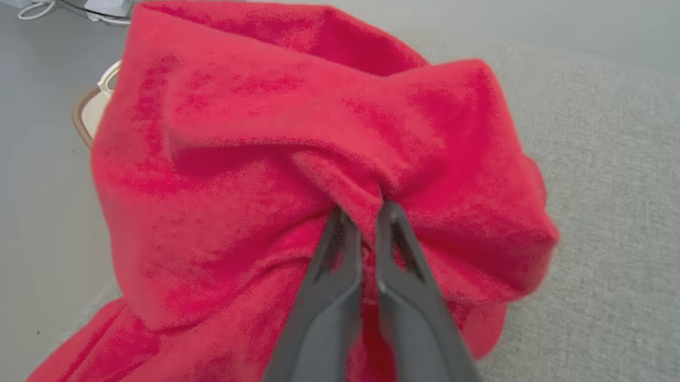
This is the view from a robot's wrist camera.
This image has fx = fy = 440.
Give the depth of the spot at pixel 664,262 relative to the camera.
Approximately 0.181 meters.
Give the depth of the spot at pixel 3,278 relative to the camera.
Approximately 0.645 meters.
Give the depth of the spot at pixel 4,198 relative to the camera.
Approximately 0.750 meters.
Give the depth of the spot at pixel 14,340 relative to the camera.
Approximately 0.582 meters.
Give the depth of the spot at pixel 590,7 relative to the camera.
Approximately 0.557 meters.
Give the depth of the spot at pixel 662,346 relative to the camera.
Approximately 0.158 meters.
